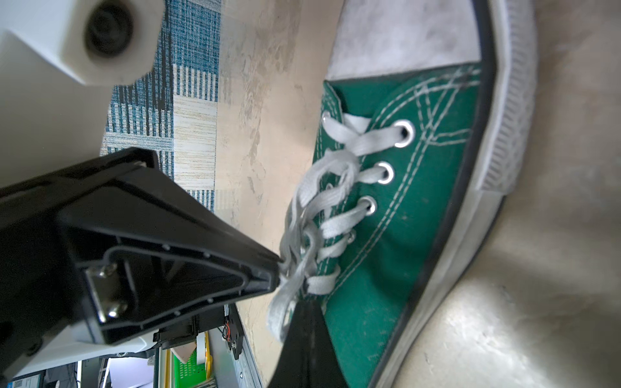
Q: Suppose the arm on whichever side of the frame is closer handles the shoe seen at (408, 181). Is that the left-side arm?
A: No
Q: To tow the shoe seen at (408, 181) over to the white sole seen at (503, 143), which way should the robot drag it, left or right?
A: Right
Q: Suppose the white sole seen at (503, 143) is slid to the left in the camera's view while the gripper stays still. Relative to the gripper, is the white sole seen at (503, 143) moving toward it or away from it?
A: Toward it
